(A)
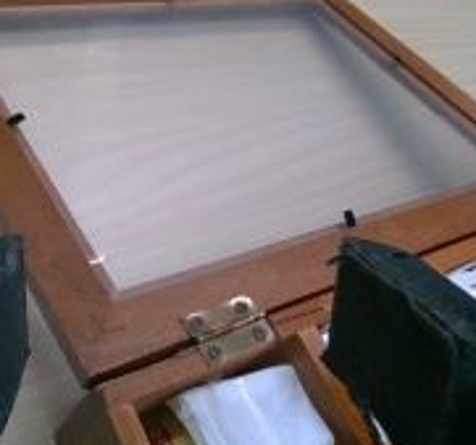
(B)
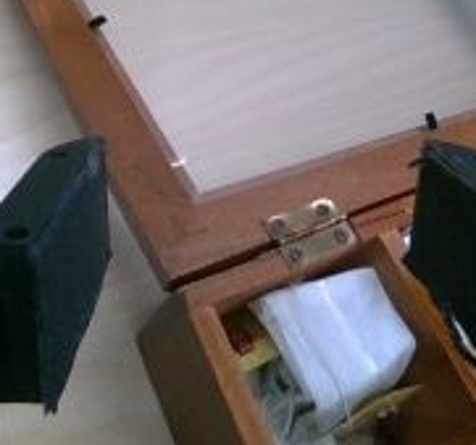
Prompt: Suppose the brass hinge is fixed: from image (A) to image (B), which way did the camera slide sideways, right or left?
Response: Left.

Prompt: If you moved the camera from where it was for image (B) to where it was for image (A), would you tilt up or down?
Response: Up.

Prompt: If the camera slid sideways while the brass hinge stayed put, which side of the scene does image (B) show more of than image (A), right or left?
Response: Left.

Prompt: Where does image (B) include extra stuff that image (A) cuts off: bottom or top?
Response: Bottom.

